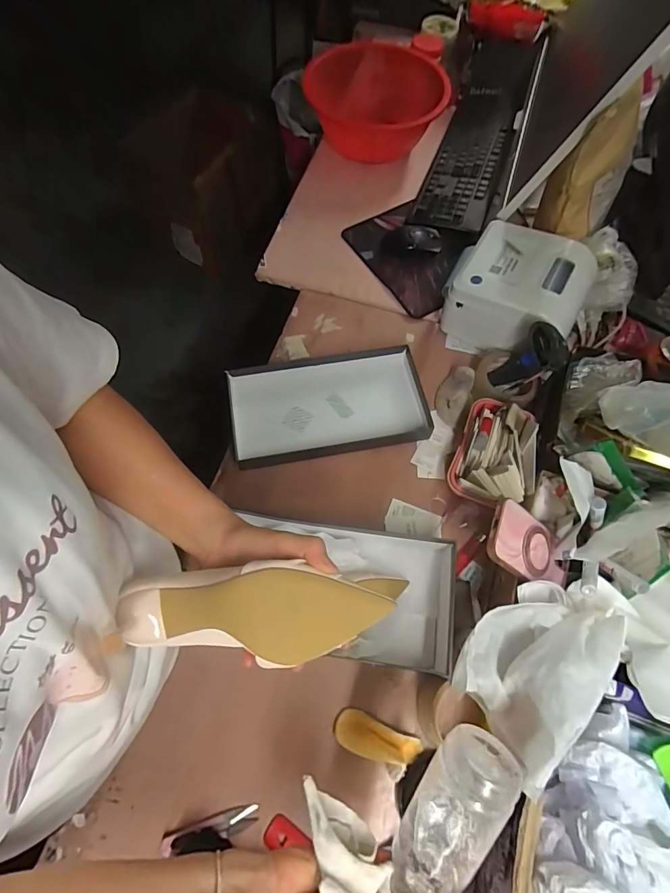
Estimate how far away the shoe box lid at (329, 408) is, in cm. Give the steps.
Opposite edges: (230, 422), (422, 390)
Physical span parallel to the image plane: about 31.3 cm
Span in pixels = sqrt((422 - 230)^2 + (422 - 390)^2) = 195 px
Focal length: about 440 px
Depth = focal length * physical span / span in pixels = 440 * 31.3 / 195 = 70.6 cm
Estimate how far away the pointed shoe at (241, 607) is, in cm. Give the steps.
Opposite edges: (116, 607), (394, 607)
Physical span parallel to the image plane: about 21.8 cm
Span in pixels = 394 - 116 = 278 px
Depth = focal length * physical span / span in pixels = 440 * 21.8 / 278 = 34.5 cm
